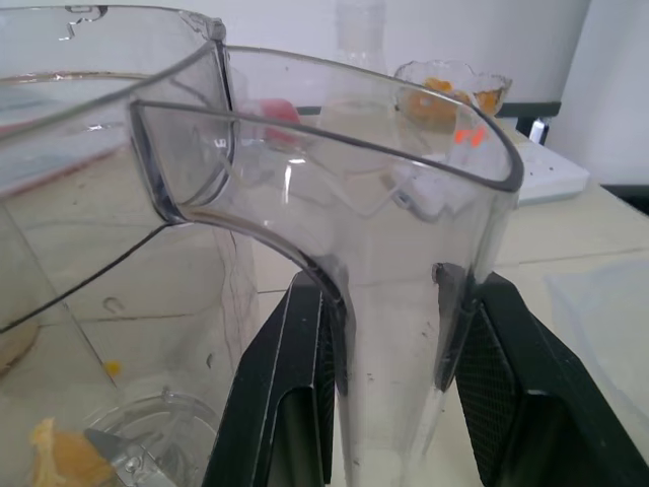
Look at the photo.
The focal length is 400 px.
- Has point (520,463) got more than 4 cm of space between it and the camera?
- Yep.
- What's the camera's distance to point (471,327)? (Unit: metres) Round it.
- Approximately 0.07 m.
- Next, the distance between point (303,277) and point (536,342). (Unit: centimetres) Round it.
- Somewhere around 4 cm.
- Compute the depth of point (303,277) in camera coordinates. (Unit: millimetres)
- Around 77 mm.
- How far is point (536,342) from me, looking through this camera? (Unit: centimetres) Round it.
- It's 6 cm away.
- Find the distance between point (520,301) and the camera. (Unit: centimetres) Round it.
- 7 cm or so.
